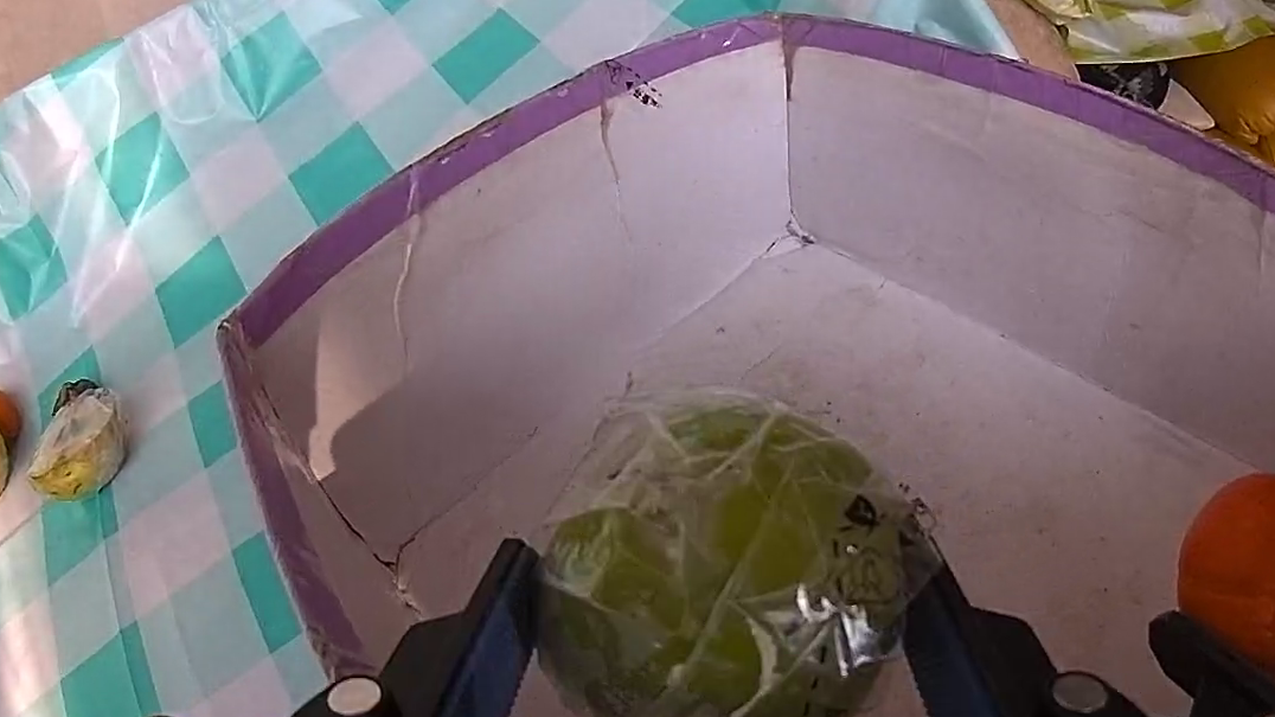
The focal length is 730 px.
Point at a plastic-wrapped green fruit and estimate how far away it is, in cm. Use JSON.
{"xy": [726, 595], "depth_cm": 8.8}
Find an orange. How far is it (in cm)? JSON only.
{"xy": [1273, 557], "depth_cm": 10.5}
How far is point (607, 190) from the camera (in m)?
0.262
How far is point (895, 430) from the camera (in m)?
0.266
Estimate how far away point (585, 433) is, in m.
0.273
